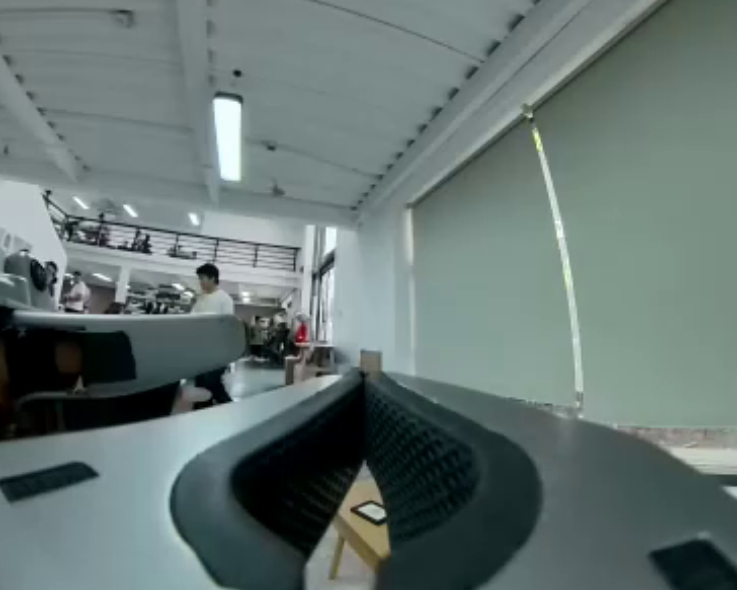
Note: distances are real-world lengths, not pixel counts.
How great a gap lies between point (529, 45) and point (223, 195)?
3867mm

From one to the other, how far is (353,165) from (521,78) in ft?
6.74

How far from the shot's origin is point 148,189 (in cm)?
341.4

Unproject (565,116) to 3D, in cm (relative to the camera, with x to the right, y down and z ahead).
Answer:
(128.8, -106.9, 152.2)

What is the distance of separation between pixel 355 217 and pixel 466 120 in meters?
2.46

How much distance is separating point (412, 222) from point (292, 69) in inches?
83.37

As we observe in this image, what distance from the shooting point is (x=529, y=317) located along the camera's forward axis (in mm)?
1887

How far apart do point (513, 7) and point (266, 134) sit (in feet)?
7.93

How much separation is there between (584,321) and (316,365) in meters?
3.74

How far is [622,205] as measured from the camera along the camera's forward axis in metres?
1.27

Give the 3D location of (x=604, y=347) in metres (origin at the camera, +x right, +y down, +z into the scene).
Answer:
(1.214, 0.328, 1.397)

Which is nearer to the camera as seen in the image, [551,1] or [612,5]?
[612,5]

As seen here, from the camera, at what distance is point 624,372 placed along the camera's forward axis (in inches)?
50.40

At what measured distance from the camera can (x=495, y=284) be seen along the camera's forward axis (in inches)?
86.73

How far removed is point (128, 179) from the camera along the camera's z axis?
10.781ft

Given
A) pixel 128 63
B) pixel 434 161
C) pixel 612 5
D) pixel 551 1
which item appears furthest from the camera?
pixel 434 161

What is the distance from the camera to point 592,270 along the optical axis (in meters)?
1.47

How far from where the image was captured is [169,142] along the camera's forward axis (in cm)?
268.6

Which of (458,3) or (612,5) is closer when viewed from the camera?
(612,5)

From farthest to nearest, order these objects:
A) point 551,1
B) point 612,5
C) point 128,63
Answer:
point 128,63, point 551,1, point 612,5

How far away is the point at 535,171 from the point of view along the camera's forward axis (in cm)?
180.4

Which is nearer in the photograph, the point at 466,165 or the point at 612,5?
the point at 612,5

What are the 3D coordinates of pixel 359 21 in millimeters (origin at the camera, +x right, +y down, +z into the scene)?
(-52, -1720, 1441)
